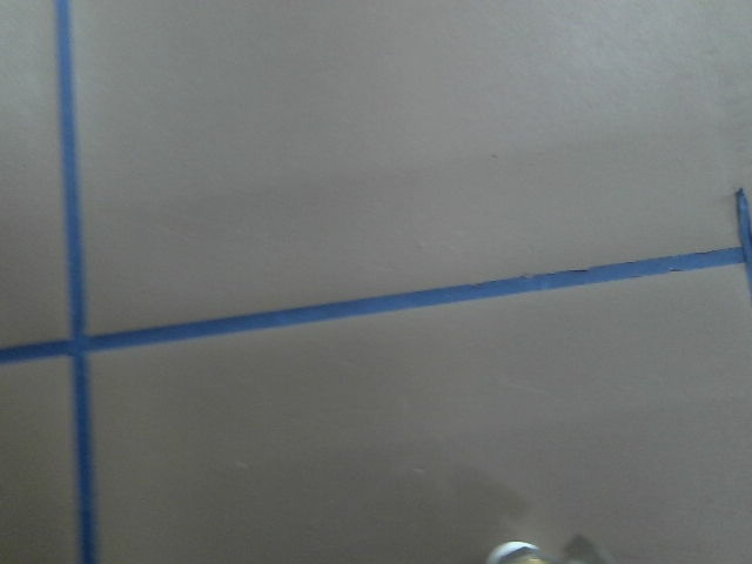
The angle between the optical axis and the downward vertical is 8°.
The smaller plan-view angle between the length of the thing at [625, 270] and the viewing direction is 83°.
